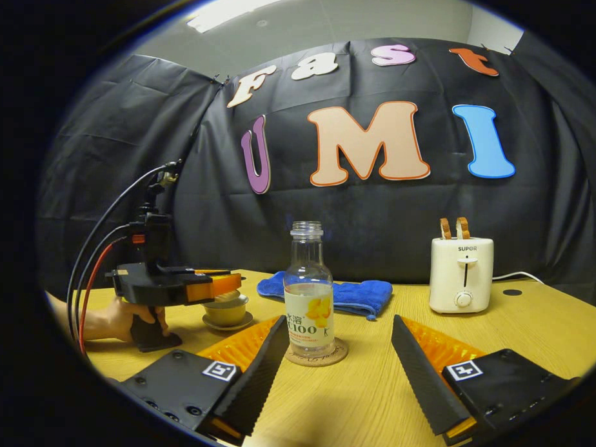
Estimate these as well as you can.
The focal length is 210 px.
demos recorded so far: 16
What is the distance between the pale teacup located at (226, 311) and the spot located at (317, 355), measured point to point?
about 0.169m
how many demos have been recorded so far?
16 demos
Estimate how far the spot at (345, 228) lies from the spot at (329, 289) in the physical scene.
about 0.410m
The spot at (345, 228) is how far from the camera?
about 0.624m
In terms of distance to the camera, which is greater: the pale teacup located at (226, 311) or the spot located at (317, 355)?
the pale teacup
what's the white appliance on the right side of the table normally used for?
it's a toaster, used for toasting slices of bread.
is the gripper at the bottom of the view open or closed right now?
it's open
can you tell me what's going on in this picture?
a gripper with orange and black fingers is facing a glass bottle on a wooden table, with a blue cloth, a white toaster, a cup and another hand-held gripper around it, and colourful letters on a black curtain behind.
